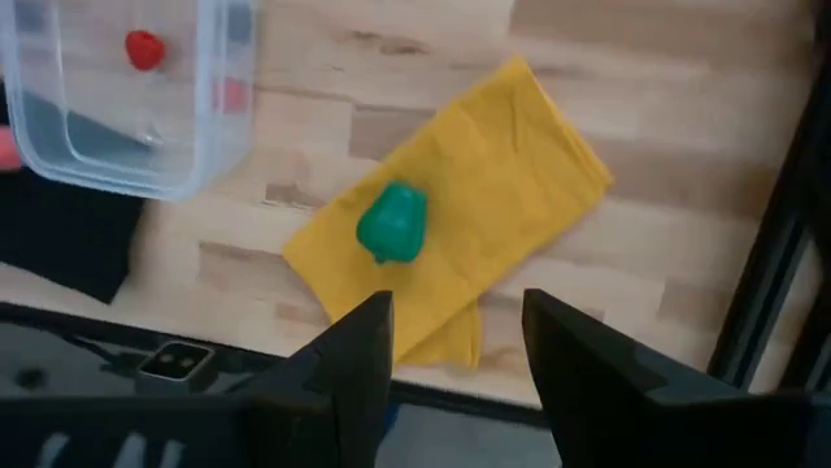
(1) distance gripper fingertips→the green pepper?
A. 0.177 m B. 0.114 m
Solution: A. 0.177 m
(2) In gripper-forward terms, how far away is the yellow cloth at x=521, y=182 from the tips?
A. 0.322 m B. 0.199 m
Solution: B. 0.199 m
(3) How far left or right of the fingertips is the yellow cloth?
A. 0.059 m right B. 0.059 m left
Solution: A. 0.059 m right
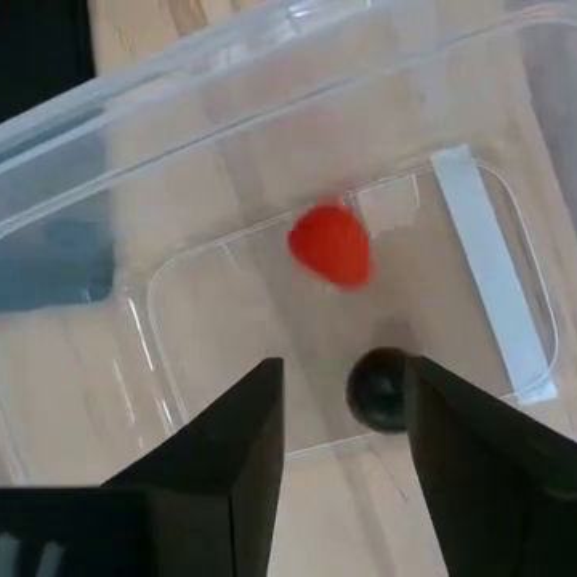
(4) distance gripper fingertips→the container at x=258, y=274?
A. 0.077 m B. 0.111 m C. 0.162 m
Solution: A. 0.077 m
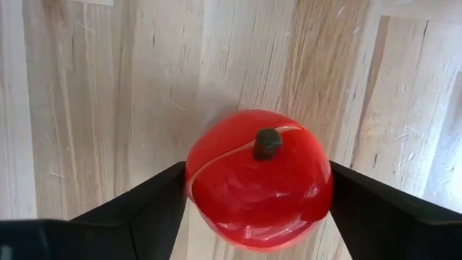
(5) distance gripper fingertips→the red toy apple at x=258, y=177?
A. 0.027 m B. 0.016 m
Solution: A. 0.027 m
